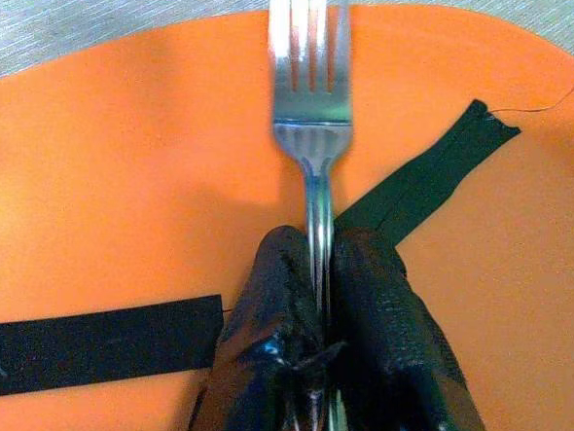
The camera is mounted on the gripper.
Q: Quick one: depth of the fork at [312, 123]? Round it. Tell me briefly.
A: It's 11 centimetres away.
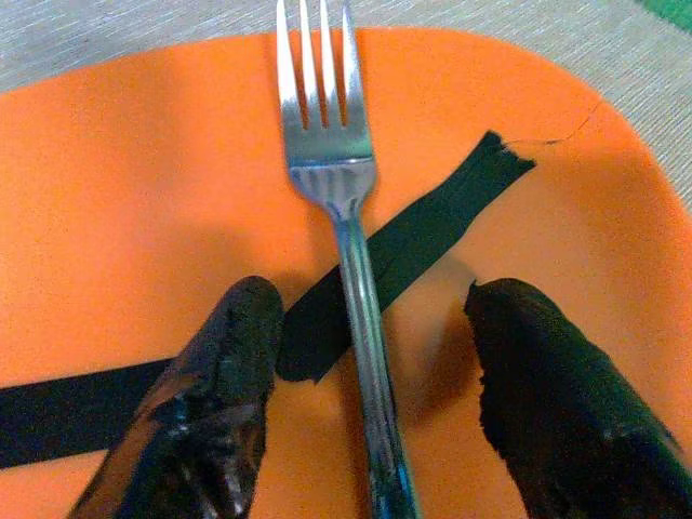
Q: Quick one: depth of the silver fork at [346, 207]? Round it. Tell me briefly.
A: It's 11 centimetres away.
